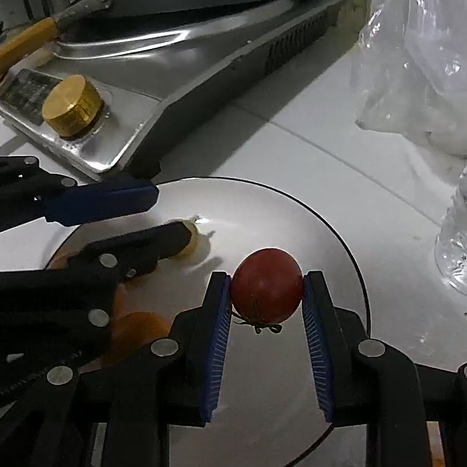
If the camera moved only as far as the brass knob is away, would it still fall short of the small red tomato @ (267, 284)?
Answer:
No.
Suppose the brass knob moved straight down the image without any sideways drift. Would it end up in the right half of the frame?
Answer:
No.
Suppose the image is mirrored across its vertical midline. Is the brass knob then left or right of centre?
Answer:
Right.
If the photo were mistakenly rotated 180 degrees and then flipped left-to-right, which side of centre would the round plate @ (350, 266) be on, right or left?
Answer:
Right.
